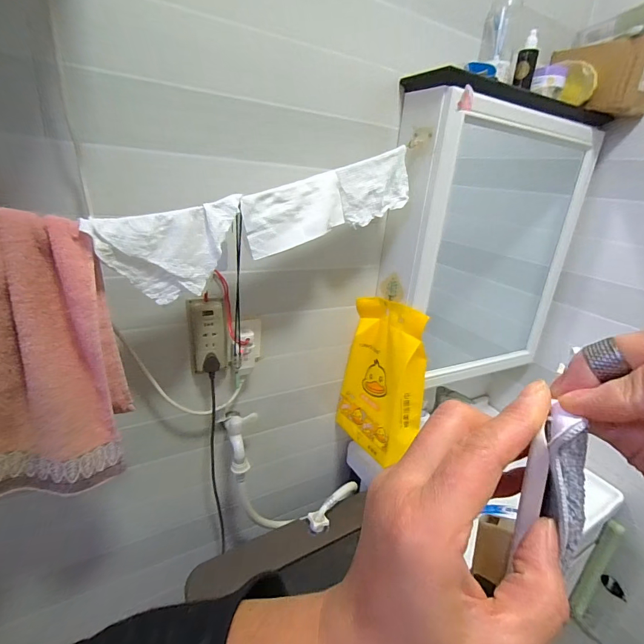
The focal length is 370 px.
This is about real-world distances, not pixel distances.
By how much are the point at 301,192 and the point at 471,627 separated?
57.5 centimetres

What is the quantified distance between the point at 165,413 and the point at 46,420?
0.928 feet

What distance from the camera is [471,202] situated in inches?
46.76

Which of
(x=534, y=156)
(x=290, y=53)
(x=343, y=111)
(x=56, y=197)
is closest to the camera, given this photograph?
(x=56, y=197)

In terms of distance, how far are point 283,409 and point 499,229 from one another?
892mm

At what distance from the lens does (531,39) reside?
75.5 centimetres

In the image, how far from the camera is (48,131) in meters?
0.507

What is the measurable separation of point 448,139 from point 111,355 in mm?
682

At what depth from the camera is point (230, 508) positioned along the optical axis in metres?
0.943

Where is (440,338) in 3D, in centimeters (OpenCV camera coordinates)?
(48.1, 6.4, 149.5)

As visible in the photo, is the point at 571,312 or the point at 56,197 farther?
the point at 571,312

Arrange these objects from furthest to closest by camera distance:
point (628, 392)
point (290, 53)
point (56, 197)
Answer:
1. point (290, 53)
2. point (56, 197)
3. point (628, 392)

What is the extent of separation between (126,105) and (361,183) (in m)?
0.390

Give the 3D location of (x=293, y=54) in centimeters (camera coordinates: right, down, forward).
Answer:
(-5.4, -50.7, 68.3)

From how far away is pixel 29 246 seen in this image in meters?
0.422

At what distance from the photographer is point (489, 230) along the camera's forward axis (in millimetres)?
1209

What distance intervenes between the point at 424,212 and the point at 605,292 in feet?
2.110

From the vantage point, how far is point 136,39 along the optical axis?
0.539m

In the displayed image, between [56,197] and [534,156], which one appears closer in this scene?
[56,197]

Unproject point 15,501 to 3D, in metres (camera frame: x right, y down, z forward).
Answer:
(-0.583, 0.340, 0.719)

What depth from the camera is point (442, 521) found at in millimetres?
138

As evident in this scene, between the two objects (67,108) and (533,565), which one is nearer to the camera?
(533,565)

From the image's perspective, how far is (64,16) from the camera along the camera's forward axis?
17.86 inches
